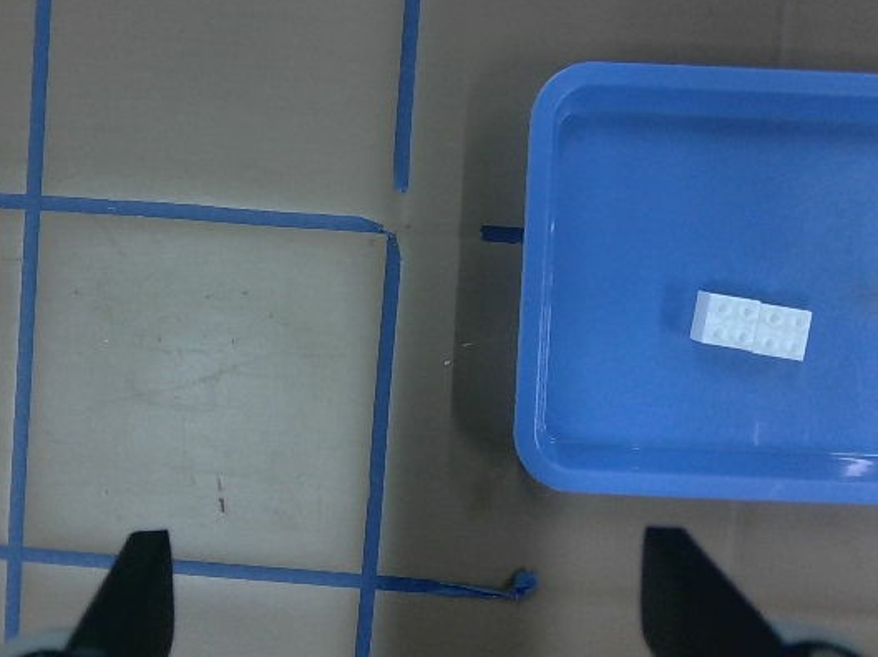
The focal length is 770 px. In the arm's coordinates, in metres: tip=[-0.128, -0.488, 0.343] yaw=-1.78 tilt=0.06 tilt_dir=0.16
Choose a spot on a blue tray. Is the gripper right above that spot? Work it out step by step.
Blue tray: at (681, 183)
Going straight down, the gripper lands at: (383, 323)
Offset right in the picture: about 0.194 m
Offset up in the picture: about 0.089 m
Picture right, in the arm's axes = (cos(yaw), sin(yaw)) = (cos(-1.78), sin(-1.78)) = (-0.208, -0.978)
Picture up, in the arm's axes = (-sin(yaw), cos(yaw)) = (0.978, -0.208)
Move = offset right * picture right + offset up * picture up = 0.194 * (-0.208, -0.978) + 0.089 * (0.978, -0.208) = (0.047, -0.208) m
Target = tip + move = (-0.128, -0.488) + (0.047, -0.208) = (-0.081, -0.696) m
Distance to move = sqrt(0.047^2 + (-0.208)^2) = 0.213 m
Lined up (within 0.02 m)? 0.213 >= 0.02, so no
